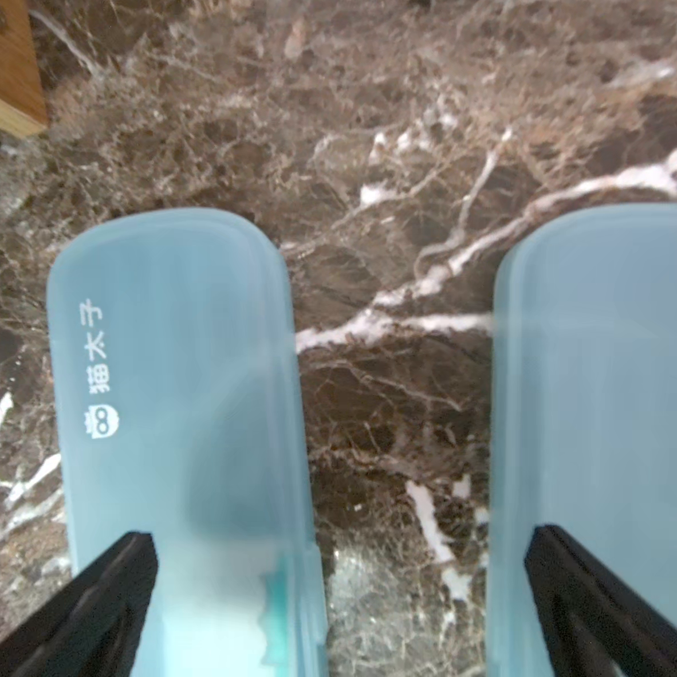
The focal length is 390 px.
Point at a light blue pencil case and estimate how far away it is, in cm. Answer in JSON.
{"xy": [175, 435], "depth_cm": 12.6}
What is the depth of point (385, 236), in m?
0.128
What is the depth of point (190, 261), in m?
0.126
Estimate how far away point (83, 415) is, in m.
0.130
